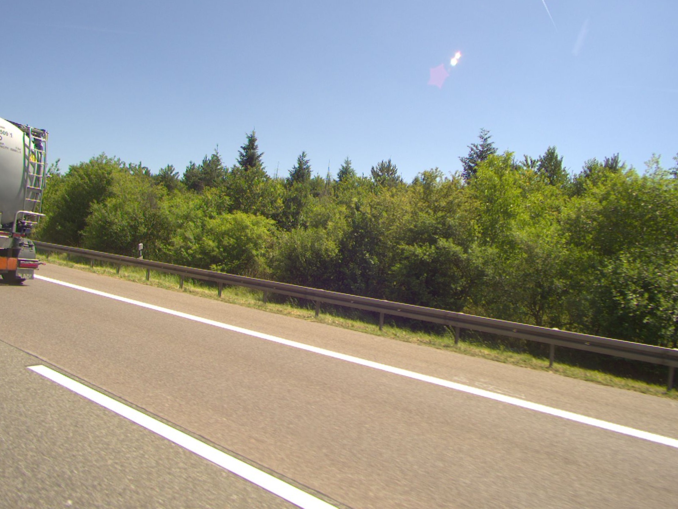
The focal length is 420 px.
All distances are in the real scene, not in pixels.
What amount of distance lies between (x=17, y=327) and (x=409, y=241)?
10.5 m

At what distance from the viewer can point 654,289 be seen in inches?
383

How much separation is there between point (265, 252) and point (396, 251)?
657cm

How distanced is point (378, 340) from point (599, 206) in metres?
7.49

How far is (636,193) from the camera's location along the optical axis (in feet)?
37.4

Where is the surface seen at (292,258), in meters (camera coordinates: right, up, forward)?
(-1.74, -0.13, 15.57)

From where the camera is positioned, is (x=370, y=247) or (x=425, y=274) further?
(x=370, y=247)

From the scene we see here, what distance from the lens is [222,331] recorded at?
319 inches

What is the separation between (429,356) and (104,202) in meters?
25.5

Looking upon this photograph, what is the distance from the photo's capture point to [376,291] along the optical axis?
1443 centimetres

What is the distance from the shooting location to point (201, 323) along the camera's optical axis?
29.7ft

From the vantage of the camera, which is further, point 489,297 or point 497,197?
point 497,197

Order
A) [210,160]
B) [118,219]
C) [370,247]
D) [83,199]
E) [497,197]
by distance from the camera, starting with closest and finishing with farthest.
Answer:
[497,197]
[370,247]
[118,219]
[83,199]
[210,160]

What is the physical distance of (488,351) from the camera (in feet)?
32.5

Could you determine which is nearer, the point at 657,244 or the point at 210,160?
the point at 657,244

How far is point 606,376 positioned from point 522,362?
5.79ft

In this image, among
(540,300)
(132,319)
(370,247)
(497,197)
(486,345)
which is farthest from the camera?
(370,247)

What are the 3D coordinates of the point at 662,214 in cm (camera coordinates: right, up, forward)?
(899, 107, 1162)

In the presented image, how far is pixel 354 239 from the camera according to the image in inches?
653

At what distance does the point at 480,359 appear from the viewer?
8544mm

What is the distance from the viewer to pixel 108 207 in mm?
23088

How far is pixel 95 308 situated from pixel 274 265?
7.44m

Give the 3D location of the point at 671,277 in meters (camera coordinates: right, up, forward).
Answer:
(7.71, -0.51, 9.67)
